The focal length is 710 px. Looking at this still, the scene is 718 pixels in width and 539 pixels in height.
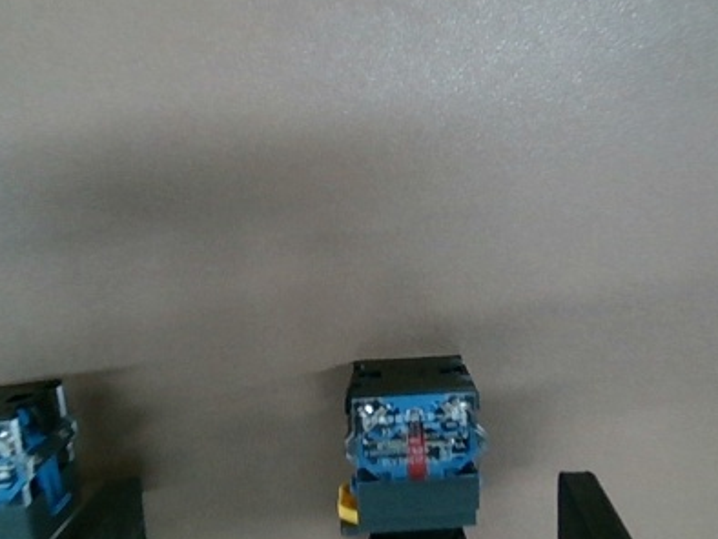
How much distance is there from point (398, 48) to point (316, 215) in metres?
0.05

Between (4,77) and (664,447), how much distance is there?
225 millimetres

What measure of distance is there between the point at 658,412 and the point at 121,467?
0.549 ft

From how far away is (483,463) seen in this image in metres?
0.22

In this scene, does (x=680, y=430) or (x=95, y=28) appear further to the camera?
(x=680, y=430)

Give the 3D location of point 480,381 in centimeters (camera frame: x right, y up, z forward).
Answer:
(3.7, -3.4, 21.6)

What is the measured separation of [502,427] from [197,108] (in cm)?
13.2

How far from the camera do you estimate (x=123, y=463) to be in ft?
0.73

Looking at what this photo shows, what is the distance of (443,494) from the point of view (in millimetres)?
189

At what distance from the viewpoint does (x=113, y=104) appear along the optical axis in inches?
7.87

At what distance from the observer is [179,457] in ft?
0.73

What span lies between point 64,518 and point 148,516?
2.5cm

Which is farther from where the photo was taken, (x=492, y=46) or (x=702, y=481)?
(x=702, y=481)

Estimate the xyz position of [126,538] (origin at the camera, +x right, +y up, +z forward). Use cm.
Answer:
(-4.6, -5.3, 14.5)

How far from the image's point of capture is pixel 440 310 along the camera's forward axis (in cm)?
21.1

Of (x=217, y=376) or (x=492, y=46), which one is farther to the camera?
(x=217, y=376)

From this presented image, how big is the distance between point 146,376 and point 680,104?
177mm

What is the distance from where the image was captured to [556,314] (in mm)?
211

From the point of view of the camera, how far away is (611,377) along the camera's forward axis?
0.21 m

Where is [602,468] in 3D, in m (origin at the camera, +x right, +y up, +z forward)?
(0.077, -0.063, 0.222)

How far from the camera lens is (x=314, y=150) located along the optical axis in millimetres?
202
